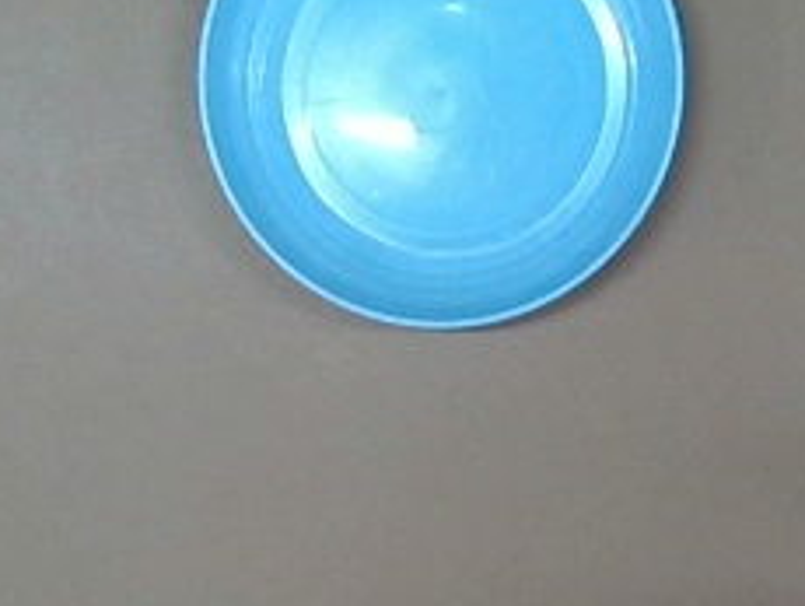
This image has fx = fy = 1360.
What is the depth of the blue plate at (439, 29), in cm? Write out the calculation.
Physical size ≈ 19.7 cm
Edges: (201, 78), (680, 78)
Size in pixels = 680 - 201 = 479 px
Depth = focal length × physical size / size in pixels = 1360 × 19.7 / 479 = 55.9 cm
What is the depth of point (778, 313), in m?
0.59
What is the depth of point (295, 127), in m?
0.57
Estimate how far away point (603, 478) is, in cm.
59.9
